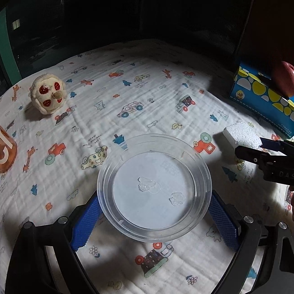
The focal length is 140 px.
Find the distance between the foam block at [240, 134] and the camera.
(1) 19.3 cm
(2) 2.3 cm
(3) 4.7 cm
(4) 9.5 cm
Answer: 1
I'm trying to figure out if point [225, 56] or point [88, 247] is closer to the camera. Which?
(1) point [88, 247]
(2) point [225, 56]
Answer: 1
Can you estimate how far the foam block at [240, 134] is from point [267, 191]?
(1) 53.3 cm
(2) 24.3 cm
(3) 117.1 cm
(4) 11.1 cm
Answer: 4
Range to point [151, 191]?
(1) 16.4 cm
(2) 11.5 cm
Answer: 2
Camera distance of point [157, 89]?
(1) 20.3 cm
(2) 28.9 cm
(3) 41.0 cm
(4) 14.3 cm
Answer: 2
